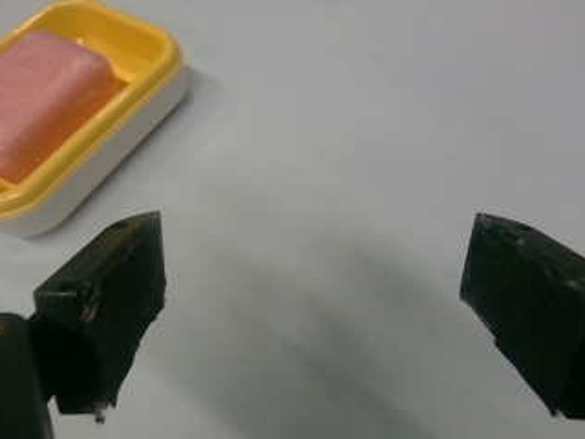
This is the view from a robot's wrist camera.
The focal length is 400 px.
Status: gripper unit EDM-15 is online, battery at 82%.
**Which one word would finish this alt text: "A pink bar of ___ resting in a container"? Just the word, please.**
Soap

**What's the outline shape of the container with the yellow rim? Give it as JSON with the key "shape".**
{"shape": "rounded rectangle"}

**Which of the two, the pink soap bar located at [24, 101] or the spot at [333, 21], is further from the camera?**
The spot at [333, 21].

**In this picture, how far from the camera is the yellow soap dish located at [152, 70]? Round it.**
0.20 metres.

**how far is it the pink soap bar located at [24, 101] to the yellow soap dish located at [152, 70]
Round it.**
0.06 metres.

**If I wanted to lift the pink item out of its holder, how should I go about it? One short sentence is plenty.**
Grip it gently but firmly by its sides, as it could be slippery.

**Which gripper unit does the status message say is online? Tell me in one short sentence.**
The gripper unit online is EDM-15.

**What is the distance between the camera and the spot at [255, 180]? Round it.**
0.21 metres.

